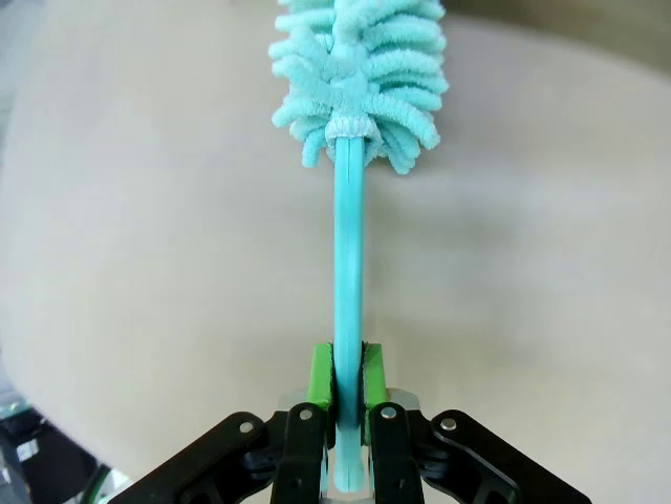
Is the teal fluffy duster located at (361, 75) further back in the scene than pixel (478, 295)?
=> No
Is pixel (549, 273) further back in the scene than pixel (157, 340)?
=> No
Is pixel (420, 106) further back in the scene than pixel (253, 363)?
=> No
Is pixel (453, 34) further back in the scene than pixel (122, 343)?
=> No
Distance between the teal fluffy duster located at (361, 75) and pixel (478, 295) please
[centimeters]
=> 12.8 cm
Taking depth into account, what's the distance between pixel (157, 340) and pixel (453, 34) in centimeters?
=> 28.3 cm
